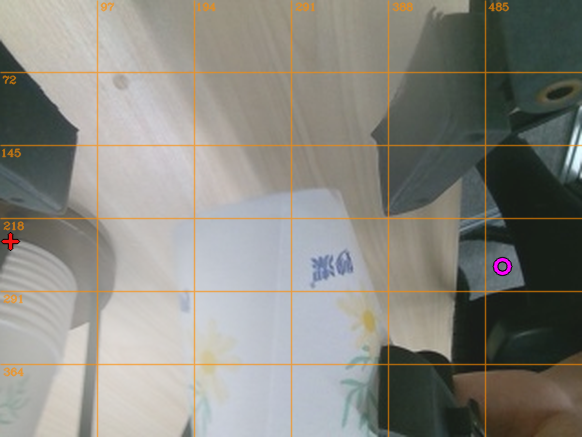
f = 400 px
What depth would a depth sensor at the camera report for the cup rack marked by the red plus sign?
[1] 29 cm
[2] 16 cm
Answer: [2]
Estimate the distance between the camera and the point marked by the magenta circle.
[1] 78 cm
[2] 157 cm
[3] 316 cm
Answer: [2]
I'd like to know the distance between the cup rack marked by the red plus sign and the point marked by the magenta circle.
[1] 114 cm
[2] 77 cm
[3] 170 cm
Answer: [3]
